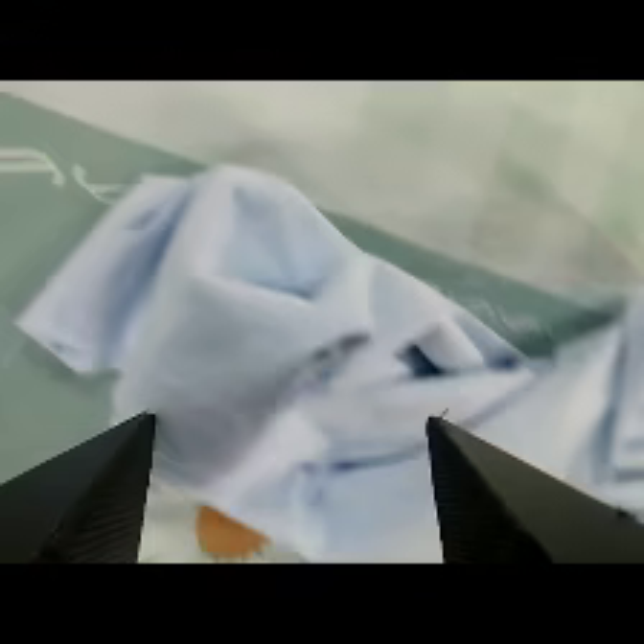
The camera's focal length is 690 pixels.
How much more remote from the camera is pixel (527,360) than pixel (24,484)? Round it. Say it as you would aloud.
ten inches
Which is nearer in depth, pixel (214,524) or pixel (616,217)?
pixel (214,524)
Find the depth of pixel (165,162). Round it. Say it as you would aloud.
nine inches
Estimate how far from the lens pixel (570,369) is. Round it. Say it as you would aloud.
fourteen inches
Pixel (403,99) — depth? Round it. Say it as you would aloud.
eleven inches
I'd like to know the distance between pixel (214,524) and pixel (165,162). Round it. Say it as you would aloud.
five inches
